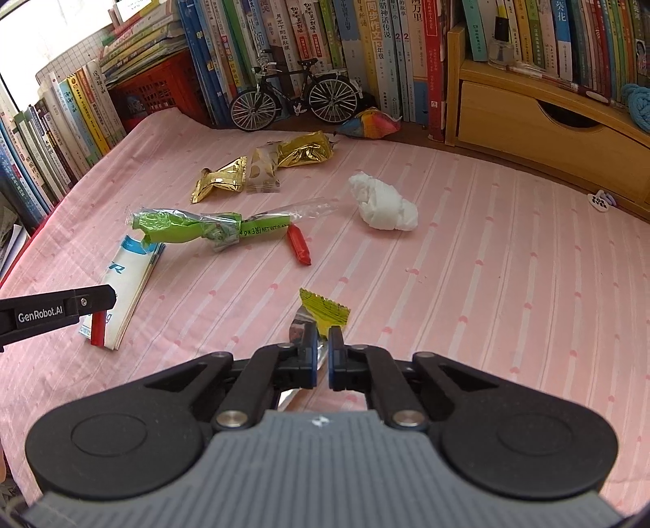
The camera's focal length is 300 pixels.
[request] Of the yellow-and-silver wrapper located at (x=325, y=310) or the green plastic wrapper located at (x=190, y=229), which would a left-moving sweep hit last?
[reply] the green plastic wrapper
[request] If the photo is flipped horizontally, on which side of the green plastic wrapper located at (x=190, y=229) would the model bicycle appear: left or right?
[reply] left
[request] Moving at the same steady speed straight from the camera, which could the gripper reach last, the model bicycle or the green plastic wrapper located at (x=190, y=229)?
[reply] the model bicycle
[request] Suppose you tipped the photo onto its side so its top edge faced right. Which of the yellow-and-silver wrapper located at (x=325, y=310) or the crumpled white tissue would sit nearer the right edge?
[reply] the crumpled white tissue
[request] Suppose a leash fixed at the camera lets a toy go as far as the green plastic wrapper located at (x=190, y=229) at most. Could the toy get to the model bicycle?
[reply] no
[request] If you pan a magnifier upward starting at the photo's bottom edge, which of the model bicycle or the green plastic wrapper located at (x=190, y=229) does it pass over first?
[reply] the green plastic wrapper
